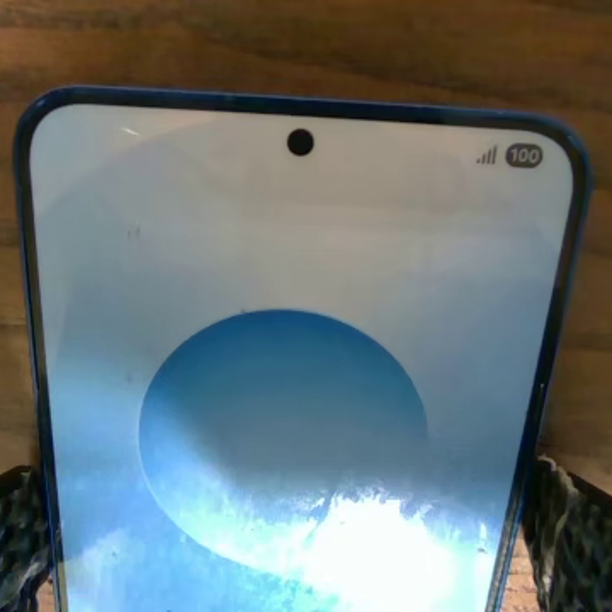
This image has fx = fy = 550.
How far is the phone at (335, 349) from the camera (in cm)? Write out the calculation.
Physical span ≈ 7.5 cm
Edge pixels: (33, 349), (555, 349)
Span in the image = 555 - 33 = 522 px
Depth = focal length · physical span / span in the image = 550 · 7.5 / 522 = 7.9 cm
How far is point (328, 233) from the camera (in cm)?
7.3
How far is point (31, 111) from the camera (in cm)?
7.3
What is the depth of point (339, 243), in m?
0.073
